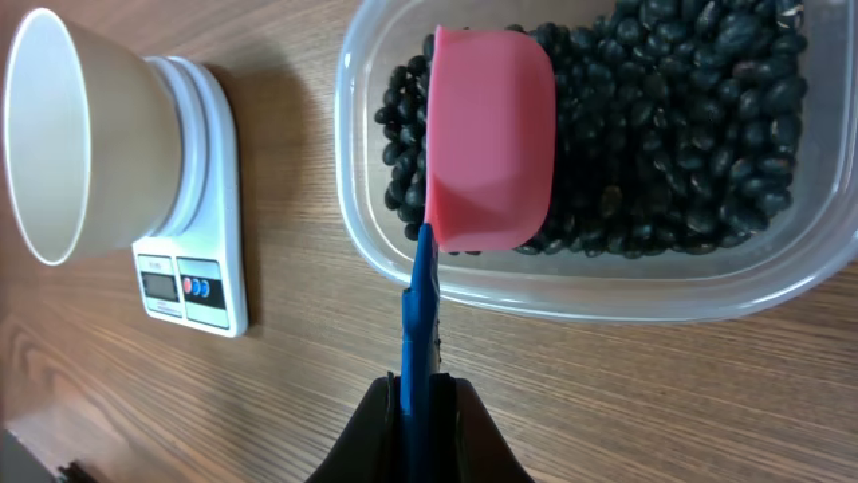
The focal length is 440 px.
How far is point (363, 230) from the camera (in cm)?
17.1
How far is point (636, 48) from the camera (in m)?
0.152
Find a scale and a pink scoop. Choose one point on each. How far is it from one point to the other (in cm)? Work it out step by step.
Scale: pixel (189, 254), depth ≈ 34.5 cm
Pink scoop: pixel (492, 118), depth ≈ 12.4 cm
Offset in the image plane ≈ 21.1 cm
Depth offset = 34.5 - 12.4 = 22.1 cm
Straight-line distance = sqrt(offset in the image plane^2 + depth offset^2) = sqrt(21.1^2 + 22.1^2) = 30.6 cm
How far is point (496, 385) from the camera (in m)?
0.223
